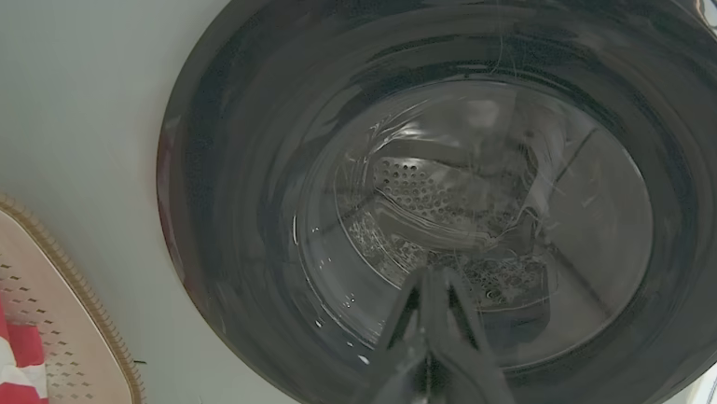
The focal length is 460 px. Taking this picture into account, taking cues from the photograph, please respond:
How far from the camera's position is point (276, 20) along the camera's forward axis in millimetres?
317

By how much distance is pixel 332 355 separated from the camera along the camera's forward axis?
47.0cm

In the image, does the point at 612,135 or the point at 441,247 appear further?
the point at 441,247

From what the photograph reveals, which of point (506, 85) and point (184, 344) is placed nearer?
point (506, 85)

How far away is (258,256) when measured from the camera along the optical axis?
0.411m

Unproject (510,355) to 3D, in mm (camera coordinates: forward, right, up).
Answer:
(450, 161, -161)

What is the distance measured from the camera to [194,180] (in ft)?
1.230

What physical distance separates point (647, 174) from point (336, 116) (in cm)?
23.6

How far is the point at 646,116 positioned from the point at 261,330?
371 millimetres

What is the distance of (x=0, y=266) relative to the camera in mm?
404

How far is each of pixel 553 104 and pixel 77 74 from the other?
0.360 m

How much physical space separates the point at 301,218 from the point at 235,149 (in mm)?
81

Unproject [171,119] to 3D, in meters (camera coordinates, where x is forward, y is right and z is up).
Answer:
(0.358, -0.133, 0.057)

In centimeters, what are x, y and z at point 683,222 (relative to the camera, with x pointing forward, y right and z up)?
(30.9, 24.4, -1.3)

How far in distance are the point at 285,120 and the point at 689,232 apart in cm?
31.4

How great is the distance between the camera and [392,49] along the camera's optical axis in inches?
12.73

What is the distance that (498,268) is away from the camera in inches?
16.98

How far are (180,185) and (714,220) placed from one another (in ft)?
1.318

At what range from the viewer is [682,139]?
0.946 ft

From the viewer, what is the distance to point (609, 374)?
391 mm

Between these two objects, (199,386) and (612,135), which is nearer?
(612,135)
